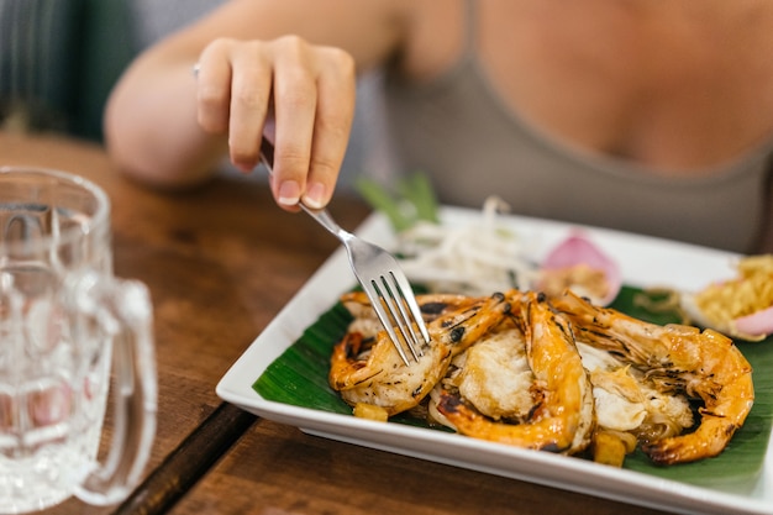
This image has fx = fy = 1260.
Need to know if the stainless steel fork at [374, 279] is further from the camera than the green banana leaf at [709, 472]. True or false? true
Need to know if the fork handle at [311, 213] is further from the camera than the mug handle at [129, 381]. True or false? true
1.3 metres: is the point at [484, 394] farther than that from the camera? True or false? false
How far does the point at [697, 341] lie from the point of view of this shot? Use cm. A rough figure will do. 60 centimetres
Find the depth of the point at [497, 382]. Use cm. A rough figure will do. 58 centimetres
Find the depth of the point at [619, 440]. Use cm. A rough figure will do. 56 centimetres
